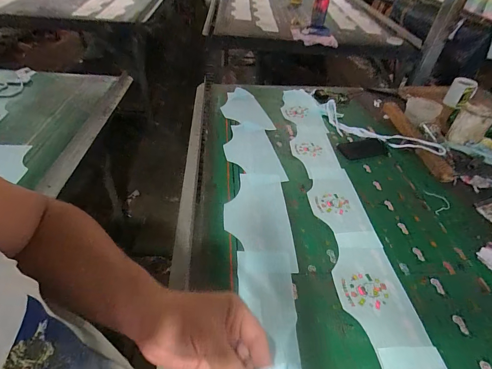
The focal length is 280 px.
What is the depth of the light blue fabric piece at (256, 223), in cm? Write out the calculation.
Edges: (272, 174), (290, 272)
Real size ≈ 24.3 cm
Apparent size = √((290 − 272)² + (272 − 174)²) = 100 px
Distance = focal length × real size ÷ apparent size = 280 × 24.3 ÷ 100 = 68.0 cm
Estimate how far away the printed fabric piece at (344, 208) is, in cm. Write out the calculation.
Edges: (319, 170), (356, 247)
Real size ≈ 22.3 cm
Apparent size = √((356 − 319)² + (247 − 170)²) = 85 px
Distance = focal length × real size ÷ apparent size = 280 × 22.3 ÷ 85 = 73.5 cm
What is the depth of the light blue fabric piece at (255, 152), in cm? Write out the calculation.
Edges: (231, 126), (287, 180)
Real size ≈ 24.7 cm
Apparent size = √((287 − 231)² + (180 − 126)²) = 78 px
Distance = focal length × real size ÷ apparent size = 280 × 24.7 ÷ 78 = 88.7 cm
